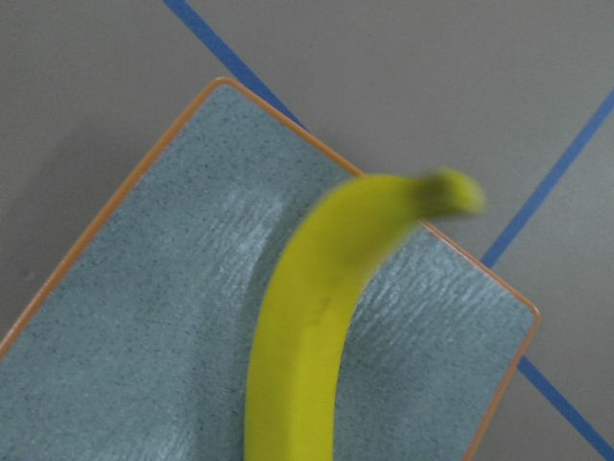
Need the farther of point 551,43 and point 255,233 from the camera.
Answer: Point 551,43 is the farther one.
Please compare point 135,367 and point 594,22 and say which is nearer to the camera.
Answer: Point 135,367, it seems.
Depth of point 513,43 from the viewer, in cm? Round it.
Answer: Depth: 32 centimeters.
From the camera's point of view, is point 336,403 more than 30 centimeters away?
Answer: no
